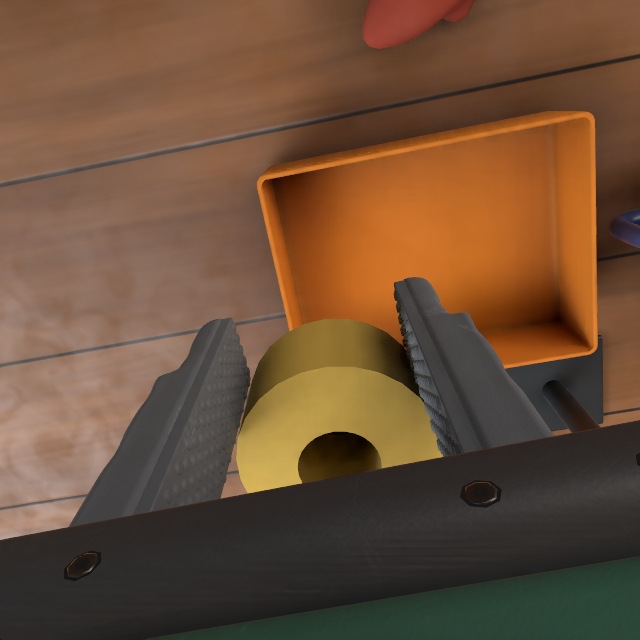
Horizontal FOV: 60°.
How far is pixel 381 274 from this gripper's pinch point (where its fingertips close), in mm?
192

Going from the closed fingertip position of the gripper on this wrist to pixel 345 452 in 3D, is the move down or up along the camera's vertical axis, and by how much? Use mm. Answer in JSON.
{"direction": "down", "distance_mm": 40}

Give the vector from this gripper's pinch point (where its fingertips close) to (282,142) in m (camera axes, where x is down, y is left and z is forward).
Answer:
(-0.114, 0.023, 0.157)

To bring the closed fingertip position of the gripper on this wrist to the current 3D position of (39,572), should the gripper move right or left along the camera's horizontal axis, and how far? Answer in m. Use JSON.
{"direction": "left", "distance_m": 0.036}

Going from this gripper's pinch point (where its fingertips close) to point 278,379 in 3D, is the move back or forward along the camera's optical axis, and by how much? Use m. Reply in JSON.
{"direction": "back", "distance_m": 0.031}

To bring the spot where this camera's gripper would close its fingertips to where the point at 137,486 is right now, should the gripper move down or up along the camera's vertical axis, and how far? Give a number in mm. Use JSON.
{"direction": "down", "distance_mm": 27}

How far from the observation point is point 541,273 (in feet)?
1.210

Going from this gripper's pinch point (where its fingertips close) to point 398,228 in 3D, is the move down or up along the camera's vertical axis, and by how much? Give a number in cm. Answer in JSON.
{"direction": "up", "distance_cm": 6.3}

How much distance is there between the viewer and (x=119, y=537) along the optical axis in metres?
0.074

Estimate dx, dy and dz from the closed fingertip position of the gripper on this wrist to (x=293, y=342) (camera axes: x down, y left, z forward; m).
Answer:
(0.003, 0.008, -0.011)

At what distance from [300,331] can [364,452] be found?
44 millimetres

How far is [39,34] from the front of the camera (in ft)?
1.057

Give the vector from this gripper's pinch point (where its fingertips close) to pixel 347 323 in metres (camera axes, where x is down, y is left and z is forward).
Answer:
(-0.003, -0.009, -0.005)

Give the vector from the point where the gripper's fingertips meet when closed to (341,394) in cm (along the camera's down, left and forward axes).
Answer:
(1.6, -0.6, -3.4)

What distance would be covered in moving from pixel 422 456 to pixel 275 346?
0.192 ft

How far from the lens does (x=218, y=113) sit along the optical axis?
337mm

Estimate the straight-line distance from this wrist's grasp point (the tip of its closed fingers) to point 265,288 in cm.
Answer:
19.6

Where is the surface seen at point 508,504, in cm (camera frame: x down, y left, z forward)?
(2.1, -2.2, 6.3)

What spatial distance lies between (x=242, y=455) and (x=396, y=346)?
6.0 centimetres

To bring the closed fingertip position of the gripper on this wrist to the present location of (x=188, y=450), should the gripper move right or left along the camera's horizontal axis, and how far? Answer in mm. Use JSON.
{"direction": "left", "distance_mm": 28}
